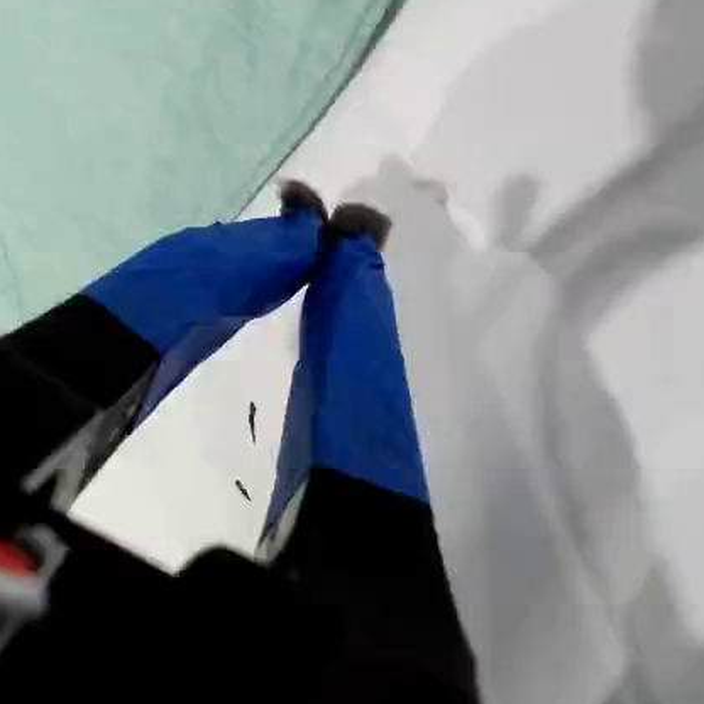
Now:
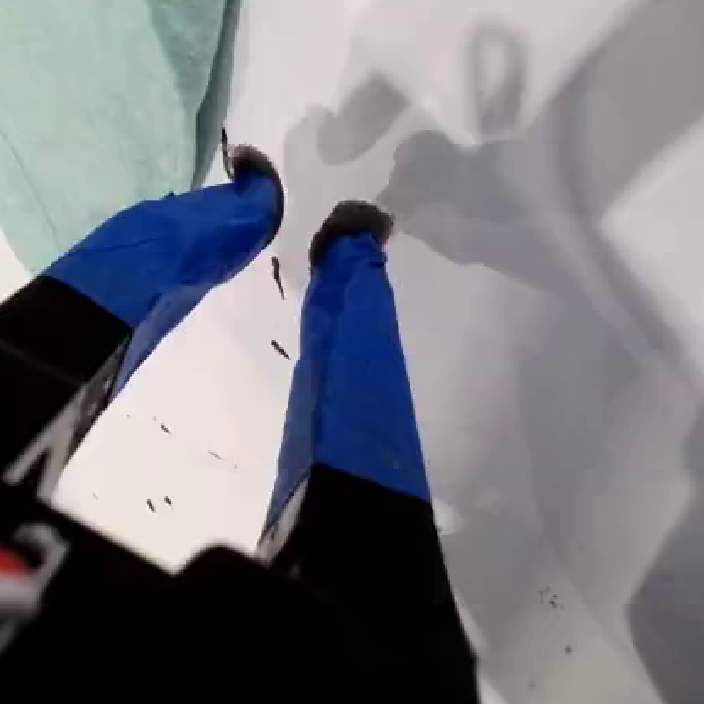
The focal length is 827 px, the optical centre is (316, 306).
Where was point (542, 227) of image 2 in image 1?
[501, 438]
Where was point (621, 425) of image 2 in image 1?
[543, 617]
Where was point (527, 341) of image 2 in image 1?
[473, 529]
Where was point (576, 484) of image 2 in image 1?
[496, 662]
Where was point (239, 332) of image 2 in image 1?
[204, 463]
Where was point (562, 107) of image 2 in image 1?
[533, 348]
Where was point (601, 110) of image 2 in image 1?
[564, 359]
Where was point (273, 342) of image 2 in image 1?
[235, 479]
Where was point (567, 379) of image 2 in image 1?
[503, 569]
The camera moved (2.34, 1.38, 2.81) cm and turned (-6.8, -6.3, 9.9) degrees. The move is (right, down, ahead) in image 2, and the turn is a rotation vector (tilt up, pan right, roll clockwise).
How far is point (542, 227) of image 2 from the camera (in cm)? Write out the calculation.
In image 1: (501, 438)
Lens distortion: small
Corrected for the turn = (501, 438) rotated by (6.8, 6.3, -9.9) degrees = (609, 299)
Disparity in y = 299 - 227 = 72 px
Pixels from centre = 299 - 306 = -7 px
Depth = (focal length * move down - pixels from centre * move ahead) / disparity = (827 * 1.38 - (-7) * 2.81) / 72 = (1141.26 - (-19.67)) / 72 = 1160.93 / 72 = 16.1 cm
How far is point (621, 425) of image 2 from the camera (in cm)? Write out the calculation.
In image 1: (543, 617)
Lens distortion: small
Corrected for the turn = (543, 617) rotated by (6.8, 6.3, -9.9) degrees = (677, 469)
Disparity in x = 677 - 621 = 56 px
Pixels from centre = 677 - 316 = 361 px
Depth = (focal length * move right - pixels from centre * move ahead) / disparity = (827 * 2.34 - 361 * 2.81) / 56 = (1935.18 - 1014.41) / 56 = 920.77 / 56 = 16.4 cm
